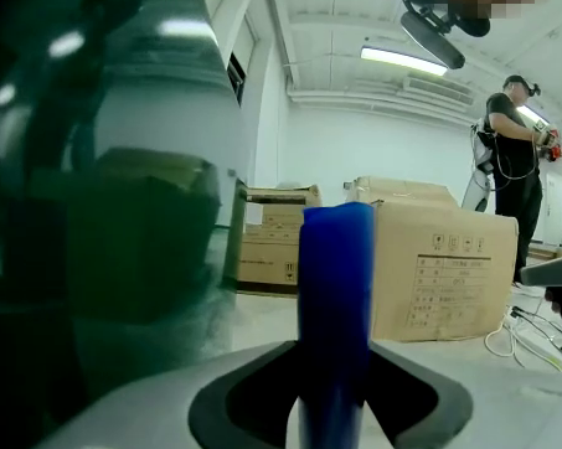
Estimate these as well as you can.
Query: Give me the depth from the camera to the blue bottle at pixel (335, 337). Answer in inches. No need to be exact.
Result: About 3 in from the camera.
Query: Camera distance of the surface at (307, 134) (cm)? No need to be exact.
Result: Its depth is about 307 cm.
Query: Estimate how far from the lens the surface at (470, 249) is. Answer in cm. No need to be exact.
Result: Roughly 36 cm from the viewpoint.
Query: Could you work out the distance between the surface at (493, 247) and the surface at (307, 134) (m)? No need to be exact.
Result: Approximately 3.17 m.
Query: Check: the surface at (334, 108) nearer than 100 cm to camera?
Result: no
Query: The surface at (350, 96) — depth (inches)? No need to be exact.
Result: It's roughly 101 in from the lens.
